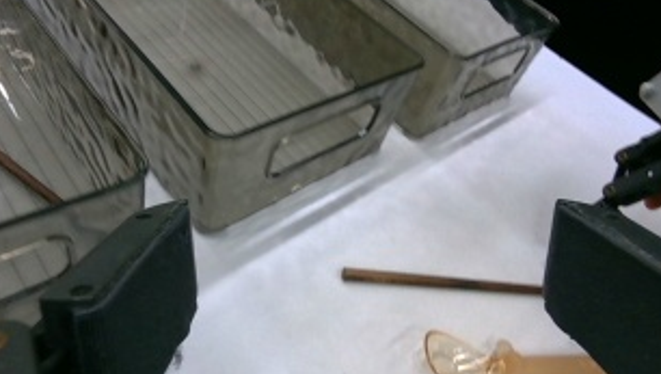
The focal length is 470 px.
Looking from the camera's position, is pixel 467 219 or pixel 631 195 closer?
pixel 631 195

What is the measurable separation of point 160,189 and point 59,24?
126 mm

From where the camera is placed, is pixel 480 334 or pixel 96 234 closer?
pixel 96 234

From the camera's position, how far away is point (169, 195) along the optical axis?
0.27 metres

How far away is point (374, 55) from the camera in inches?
12.37

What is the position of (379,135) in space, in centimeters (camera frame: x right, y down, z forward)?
(3.3, -3.5, 31.8)

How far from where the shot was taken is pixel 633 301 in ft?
0.25

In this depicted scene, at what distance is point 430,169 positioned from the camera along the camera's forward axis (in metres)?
0.34

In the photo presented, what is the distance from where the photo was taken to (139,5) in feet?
1.24

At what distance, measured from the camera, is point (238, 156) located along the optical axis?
0.22 m

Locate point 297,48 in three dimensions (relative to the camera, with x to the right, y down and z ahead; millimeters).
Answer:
(-26, -108, 369)

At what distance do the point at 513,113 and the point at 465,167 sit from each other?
106 mm

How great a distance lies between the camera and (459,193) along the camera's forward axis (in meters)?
0.33

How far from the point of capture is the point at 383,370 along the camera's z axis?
232mm

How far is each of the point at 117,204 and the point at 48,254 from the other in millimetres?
77

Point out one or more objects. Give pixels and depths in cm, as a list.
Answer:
- spoon [500,362]: 24.5 cm
